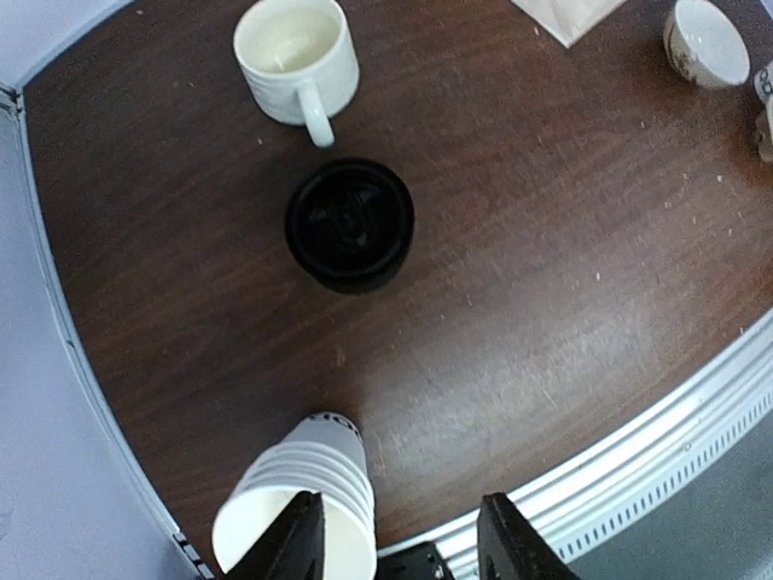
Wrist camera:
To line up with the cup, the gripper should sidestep left.
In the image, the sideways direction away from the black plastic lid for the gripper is right.
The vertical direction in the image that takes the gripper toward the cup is up.
